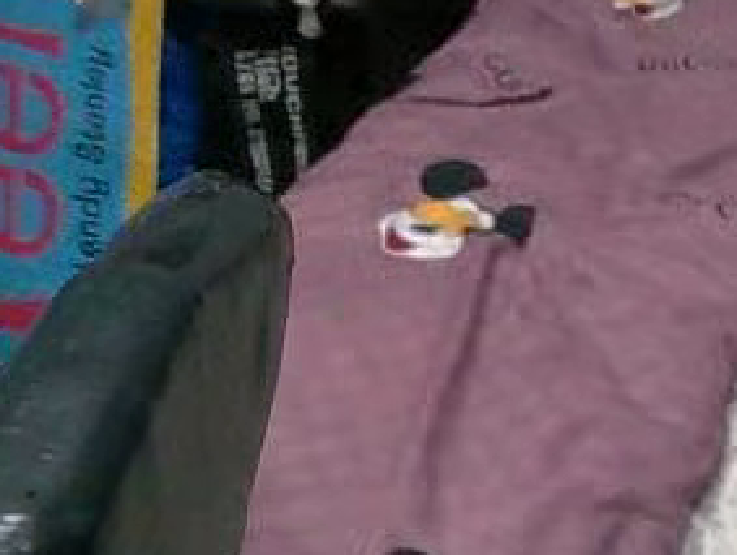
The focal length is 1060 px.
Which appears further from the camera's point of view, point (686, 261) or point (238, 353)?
point (686, 261)

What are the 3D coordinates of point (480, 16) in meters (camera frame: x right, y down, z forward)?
(0.121, -0.282, 1.128)

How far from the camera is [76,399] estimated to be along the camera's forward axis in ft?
0.217

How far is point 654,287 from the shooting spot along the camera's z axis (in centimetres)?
69.4

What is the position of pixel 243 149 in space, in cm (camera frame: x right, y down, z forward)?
(-16.2, -17.0, 142.7)

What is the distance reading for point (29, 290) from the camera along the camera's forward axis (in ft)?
0.890

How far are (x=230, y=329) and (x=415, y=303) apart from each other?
652 millimetres

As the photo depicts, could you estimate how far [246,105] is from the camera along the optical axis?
1.400 meters

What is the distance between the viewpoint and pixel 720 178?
31.26 inches

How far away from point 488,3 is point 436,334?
56.8 centimetres

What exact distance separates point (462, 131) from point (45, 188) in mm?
685

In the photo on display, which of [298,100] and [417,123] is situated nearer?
[417,123]

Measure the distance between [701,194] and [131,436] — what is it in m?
0.765

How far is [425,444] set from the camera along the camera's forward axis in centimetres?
61.6

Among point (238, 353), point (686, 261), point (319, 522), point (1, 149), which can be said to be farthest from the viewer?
point (686, 261)

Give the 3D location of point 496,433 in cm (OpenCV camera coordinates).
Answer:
(7.4, 8.9, 61.6)

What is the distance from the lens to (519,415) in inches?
24.57

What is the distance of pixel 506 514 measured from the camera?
562 millimetres

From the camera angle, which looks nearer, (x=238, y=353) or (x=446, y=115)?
(x=238, y=353)

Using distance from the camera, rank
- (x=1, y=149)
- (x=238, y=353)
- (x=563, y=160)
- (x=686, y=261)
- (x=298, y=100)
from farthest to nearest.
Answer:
(x=298, y=100) → (x=563, y=160) → (x=686, y=261) → (x=1, y=149) → (x=238, y=353)

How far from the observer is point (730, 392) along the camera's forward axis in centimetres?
63.0

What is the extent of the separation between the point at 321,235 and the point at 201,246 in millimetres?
744

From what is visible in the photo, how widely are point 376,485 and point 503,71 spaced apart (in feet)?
1.711
